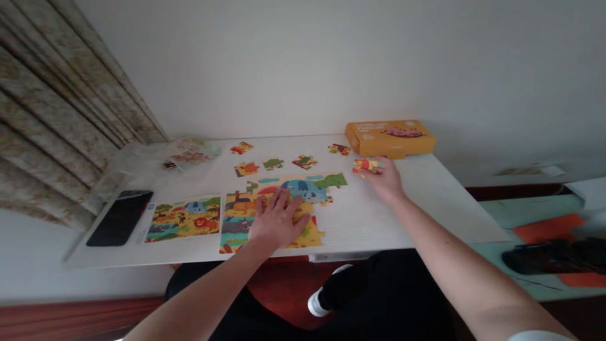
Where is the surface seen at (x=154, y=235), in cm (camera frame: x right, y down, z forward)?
(-32.2, 18.8, 44.0)

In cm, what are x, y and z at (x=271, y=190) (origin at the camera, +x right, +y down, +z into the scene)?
(-8.2, 6.6, 53.5)

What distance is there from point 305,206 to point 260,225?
0.396ft

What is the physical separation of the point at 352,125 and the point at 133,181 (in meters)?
0.66

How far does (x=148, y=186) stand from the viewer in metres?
0.51

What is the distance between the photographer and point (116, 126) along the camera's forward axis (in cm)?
47.2

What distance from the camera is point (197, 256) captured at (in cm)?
41.6

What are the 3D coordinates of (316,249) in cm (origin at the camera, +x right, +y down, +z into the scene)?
(2.5, 20.6, 43.9)

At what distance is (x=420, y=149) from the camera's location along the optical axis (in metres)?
0.64

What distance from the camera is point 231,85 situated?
0.86 m

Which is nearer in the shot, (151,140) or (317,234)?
(317,234)

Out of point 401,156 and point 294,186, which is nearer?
point 294,186

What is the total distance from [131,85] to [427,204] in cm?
82.1

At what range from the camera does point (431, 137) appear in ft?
2.09

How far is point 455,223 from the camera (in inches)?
20.70

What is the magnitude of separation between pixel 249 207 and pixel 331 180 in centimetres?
22.9

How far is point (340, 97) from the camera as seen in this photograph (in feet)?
2.64

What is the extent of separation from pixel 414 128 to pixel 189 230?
715mm

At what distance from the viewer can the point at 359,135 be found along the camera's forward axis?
0.61m

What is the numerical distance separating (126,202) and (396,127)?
2.581 ft

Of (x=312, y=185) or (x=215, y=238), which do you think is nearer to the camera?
(x=215, y=238)
